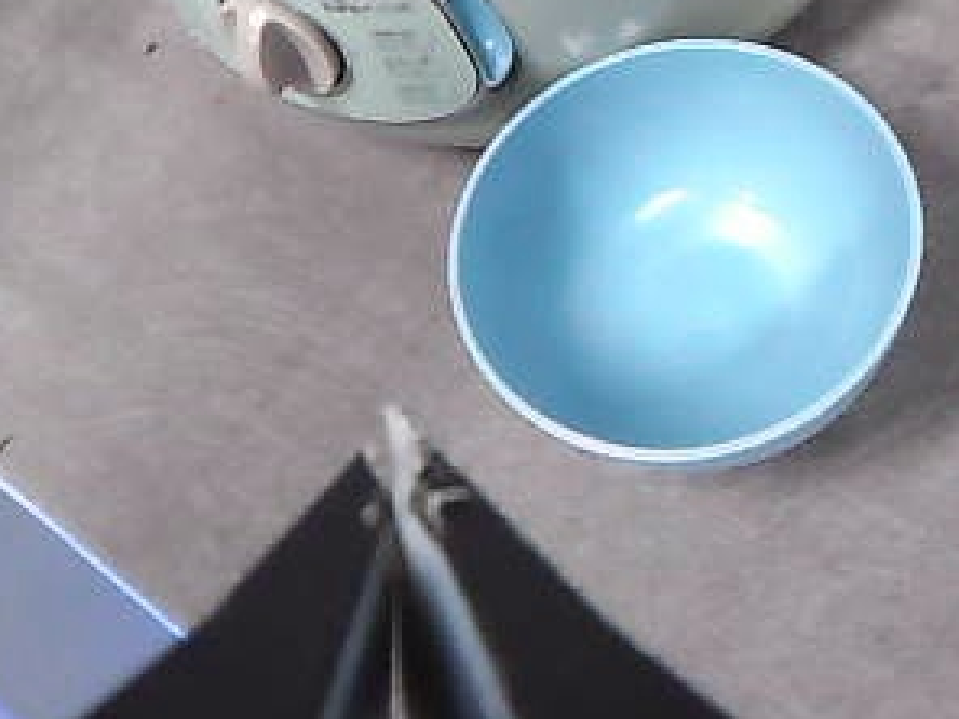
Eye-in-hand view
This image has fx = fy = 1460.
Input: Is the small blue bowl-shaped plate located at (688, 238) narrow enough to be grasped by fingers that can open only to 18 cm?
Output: Yes
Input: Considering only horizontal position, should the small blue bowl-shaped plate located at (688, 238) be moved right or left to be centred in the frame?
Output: Left
